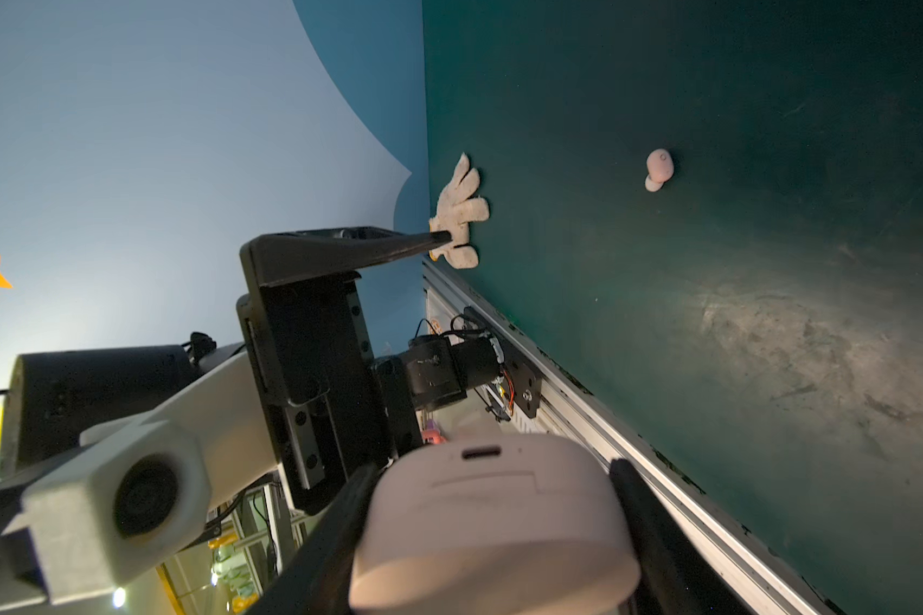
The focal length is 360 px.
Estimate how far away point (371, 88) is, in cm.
62.7
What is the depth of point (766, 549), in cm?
24.7
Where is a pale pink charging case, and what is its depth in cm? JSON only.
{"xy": [489, 528], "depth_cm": 6.6}
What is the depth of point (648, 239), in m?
0.288
